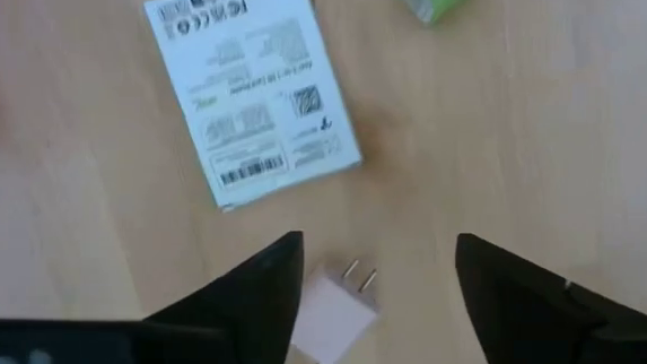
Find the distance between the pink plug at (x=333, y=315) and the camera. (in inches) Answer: 7.5
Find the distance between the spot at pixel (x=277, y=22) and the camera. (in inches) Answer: 7.5
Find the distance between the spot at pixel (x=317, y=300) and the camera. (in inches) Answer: 7.6
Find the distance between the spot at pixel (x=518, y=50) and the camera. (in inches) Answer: 7.9
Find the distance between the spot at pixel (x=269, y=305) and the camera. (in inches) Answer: 2.9
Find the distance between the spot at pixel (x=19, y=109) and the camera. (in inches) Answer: 8.5
